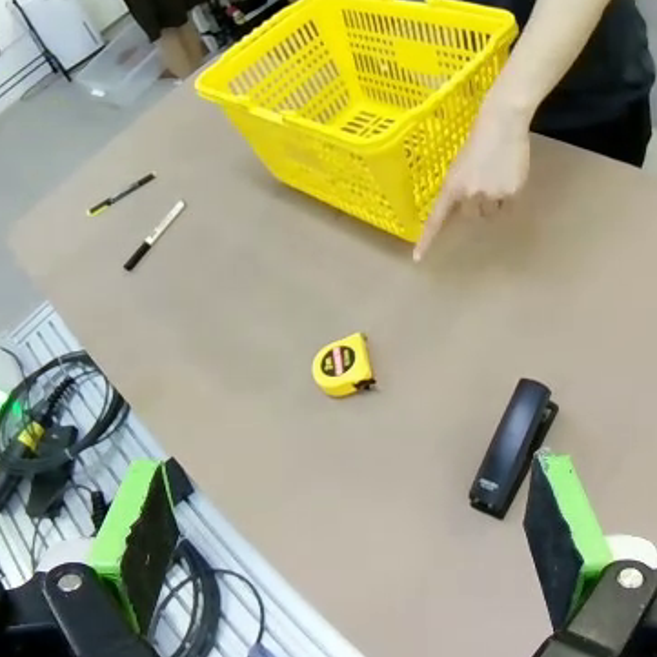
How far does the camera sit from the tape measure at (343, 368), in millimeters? Approximately 660 mm.
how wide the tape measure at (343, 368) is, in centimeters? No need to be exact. Approximately 6 cm.
